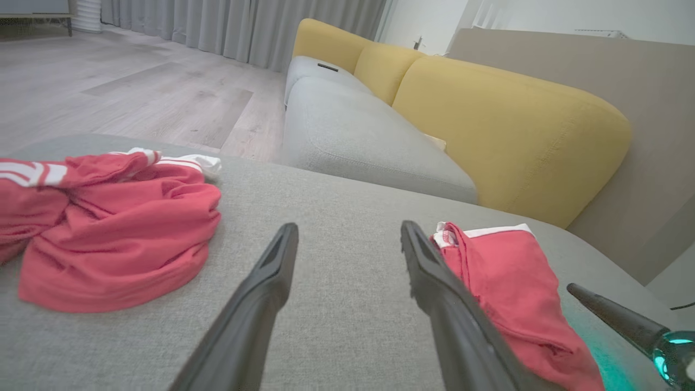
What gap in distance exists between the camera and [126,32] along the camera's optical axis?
2641 millimetres

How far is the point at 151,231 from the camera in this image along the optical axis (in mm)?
187

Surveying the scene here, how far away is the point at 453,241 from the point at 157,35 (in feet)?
13.345

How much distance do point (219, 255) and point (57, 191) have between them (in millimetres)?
117

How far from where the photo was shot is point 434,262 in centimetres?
8.2

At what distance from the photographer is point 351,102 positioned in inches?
42.40

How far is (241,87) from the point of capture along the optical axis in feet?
7.269

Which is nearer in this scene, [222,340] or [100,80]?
[222,340]

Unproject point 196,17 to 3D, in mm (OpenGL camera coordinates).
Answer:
(-1725, 2172, -2934)

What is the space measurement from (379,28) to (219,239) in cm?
382.5

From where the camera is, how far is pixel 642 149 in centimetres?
71.0

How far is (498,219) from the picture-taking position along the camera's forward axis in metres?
0.516

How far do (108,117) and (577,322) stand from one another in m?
1.642

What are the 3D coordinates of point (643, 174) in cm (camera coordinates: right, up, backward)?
(83.0, 9.3, -69.9)

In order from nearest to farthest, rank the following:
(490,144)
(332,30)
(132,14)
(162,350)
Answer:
(162,350) < (490,144) < (332,30) < (132,14)

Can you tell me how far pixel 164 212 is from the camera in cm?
19.1

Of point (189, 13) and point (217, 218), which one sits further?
point (189, 13)

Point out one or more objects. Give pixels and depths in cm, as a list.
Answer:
- yellow backrest [510, 135]: 78.7 cm
